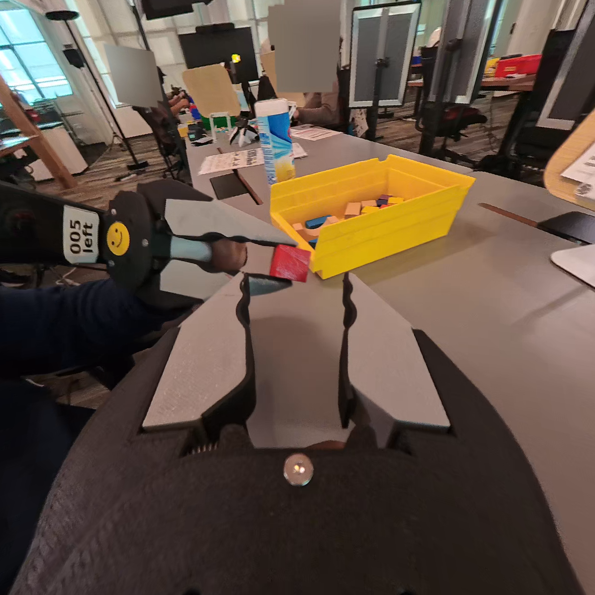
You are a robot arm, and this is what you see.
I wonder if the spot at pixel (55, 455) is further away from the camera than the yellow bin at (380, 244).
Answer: Nope
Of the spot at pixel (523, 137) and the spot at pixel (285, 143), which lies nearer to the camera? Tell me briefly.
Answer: the spot at pixel (285, 143)
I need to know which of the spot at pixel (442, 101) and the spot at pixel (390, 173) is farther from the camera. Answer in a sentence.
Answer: It's the spot at pixel (442, 101).
